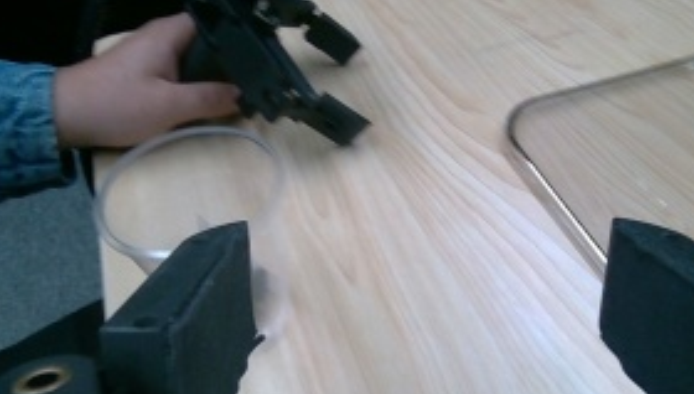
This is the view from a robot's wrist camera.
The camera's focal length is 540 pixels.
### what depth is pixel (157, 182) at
34.5 cm.

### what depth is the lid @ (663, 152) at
33.4 cm.

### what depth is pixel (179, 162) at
35.7 cm.

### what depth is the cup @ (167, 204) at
33.2 cm.

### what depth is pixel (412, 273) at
28.5 cm.

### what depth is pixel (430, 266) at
28.7 cm.

